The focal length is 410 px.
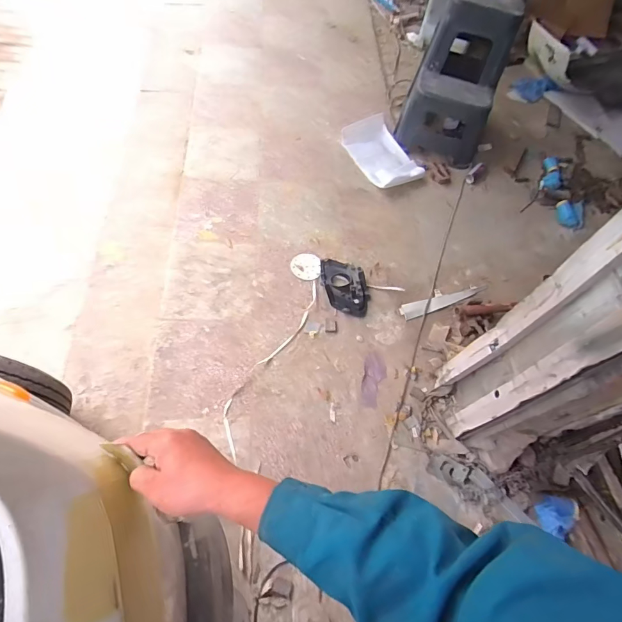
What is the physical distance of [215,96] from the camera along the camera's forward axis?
2.35 metres

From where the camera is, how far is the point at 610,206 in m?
2.35

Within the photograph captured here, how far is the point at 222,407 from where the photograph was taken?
4.910 ft

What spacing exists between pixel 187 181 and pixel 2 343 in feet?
3.50

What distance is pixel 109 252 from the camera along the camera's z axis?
175.5 centimetres

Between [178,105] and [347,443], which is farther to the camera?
[178,105]

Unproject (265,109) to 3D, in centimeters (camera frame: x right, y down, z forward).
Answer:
(-26.4, -116.2, 235.5)

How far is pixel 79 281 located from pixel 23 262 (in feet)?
1.09

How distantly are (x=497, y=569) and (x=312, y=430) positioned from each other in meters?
1.19

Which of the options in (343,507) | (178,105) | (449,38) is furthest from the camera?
(178,105)

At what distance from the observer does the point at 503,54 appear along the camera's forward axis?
201.1 cm

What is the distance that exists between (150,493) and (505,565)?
346 millimetres

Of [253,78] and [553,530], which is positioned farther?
[253,78]

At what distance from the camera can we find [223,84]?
2.42 metres

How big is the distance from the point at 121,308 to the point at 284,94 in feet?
5.23

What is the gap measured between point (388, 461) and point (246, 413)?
542mm

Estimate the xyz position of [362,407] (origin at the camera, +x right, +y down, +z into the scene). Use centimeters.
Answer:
(19.7, 36.9, 156.1)

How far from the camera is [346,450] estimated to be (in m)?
1.48

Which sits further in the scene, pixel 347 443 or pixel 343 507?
pixel 347 443

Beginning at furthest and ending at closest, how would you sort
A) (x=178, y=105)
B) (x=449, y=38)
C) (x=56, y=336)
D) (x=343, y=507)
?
(x=178, y=105)
(x=449, y=38)
(x=56, y=336)
(x=343, y=507)

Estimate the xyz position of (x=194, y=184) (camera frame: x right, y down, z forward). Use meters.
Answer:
(-0.578, -0.629, 2.028)

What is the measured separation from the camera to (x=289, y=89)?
2.44m

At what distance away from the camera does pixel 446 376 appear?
154.1 centimetres
